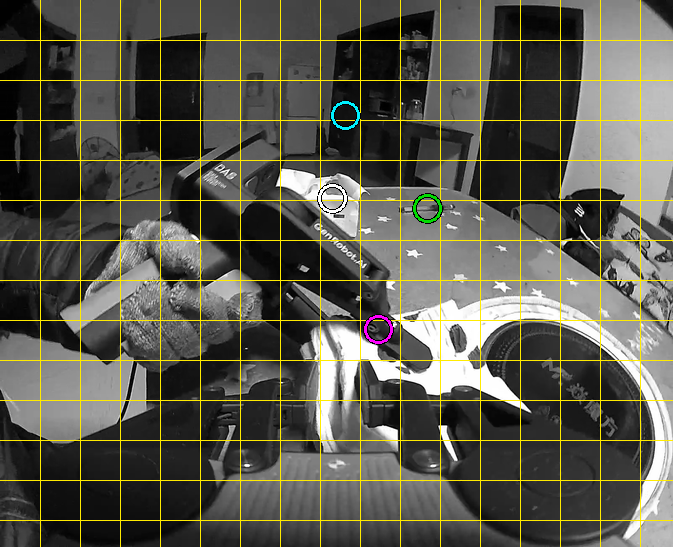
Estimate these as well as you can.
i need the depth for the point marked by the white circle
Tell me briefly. 42.2cm, roughly.
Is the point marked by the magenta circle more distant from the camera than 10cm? Yep
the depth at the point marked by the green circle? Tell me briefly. Looks like 59.1cm.
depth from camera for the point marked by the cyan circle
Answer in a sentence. It's roughly 404.1cm from the lens.
